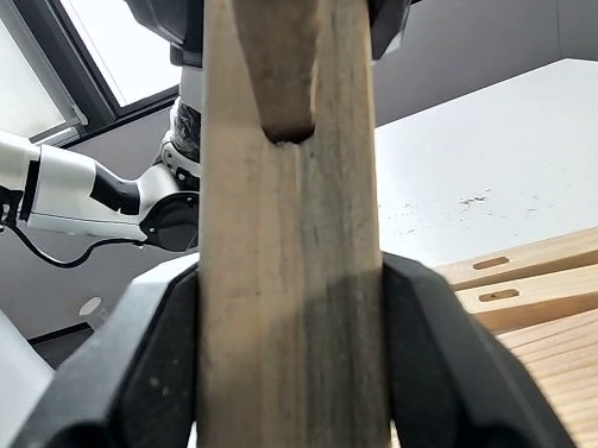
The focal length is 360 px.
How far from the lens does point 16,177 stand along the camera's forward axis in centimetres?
32.2

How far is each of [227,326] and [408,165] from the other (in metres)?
0.611

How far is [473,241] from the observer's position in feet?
1.304

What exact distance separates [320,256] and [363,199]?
1.7 cm

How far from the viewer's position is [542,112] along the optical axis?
0.623m

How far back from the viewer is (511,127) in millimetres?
617

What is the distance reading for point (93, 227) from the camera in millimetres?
366

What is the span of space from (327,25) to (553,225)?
0.388 meters

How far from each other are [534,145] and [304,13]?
22.57 inches

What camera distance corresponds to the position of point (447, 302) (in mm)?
67

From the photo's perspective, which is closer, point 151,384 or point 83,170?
point 151,384

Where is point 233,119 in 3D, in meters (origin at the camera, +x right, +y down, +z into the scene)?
(-0.016, -0.025, 0.087)

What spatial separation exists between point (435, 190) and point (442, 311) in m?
0.496

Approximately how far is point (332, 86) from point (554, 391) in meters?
0.235

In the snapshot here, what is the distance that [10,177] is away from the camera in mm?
321

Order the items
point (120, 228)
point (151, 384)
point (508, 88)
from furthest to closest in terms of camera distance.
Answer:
point (508, 88), point (120, 228), point (151, 384)

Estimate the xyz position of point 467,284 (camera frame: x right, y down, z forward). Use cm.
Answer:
(15.4, 5.6, 32.8)

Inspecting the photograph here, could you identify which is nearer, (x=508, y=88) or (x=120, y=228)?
(x=120, y=228)

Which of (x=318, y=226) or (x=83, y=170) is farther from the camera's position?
(x=83, y=170)

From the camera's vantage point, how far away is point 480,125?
67.6cm

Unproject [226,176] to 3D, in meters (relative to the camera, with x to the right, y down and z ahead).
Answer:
(-0.017, -0.011, 0.085)

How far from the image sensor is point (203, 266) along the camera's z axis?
0.082 m

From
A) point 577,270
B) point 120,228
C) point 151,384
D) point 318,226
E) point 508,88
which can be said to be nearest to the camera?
point 151,384
